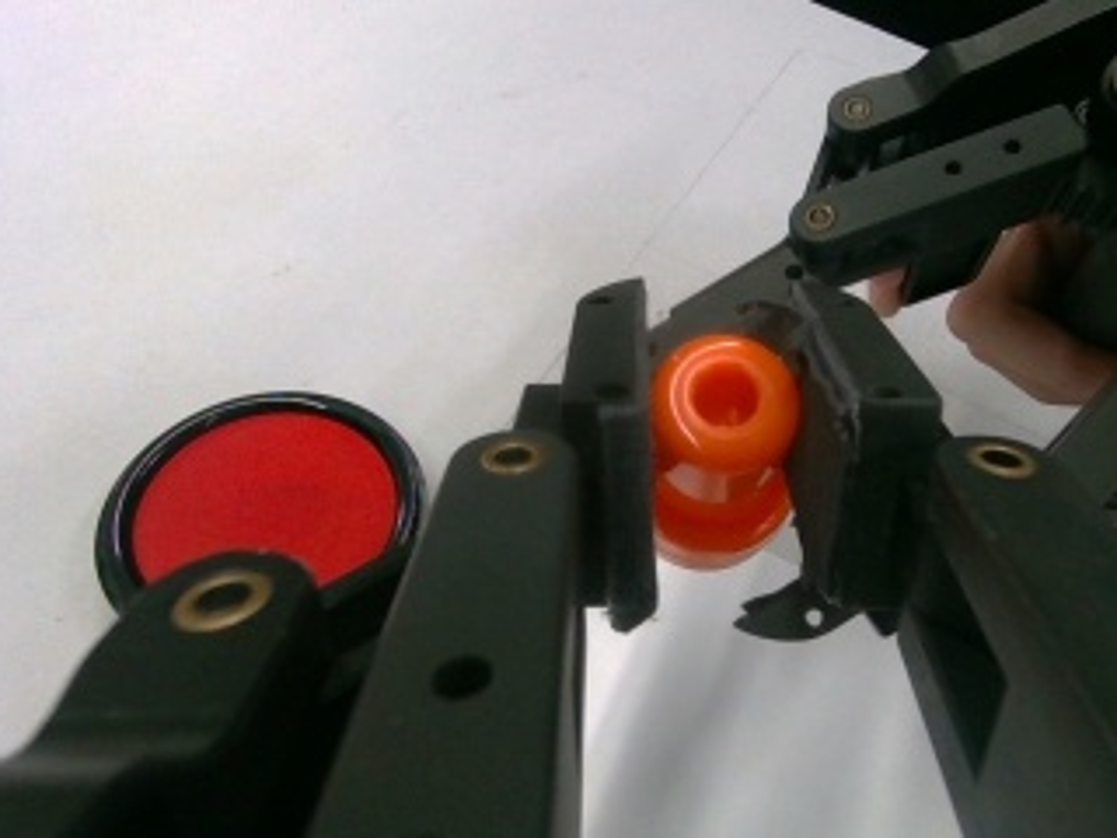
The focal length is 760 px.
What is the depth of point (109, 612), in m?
0.16
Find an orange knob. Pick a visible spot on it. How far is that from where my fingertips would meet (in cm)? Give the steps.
Where the fingertips would meet: pixel (696, 386), depth ≈ 10.8 cm
Orange knob: pixel (727, 410), depth ≈ 10.7 cm
Forward = object depth - fingertip depth = 10.7 - 10.8 = -0.1 cm
Right of the fingertips ≈ 0.4 cm
Down from the fingertips ≈ 0.3 cm
Total distance = √(forward² + right² + down²) = √((-0.1)² + 0.4² + 0.3²) = 0.5 cm
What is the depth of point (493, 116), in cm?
29.8
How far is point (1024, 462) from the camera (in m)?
0.08
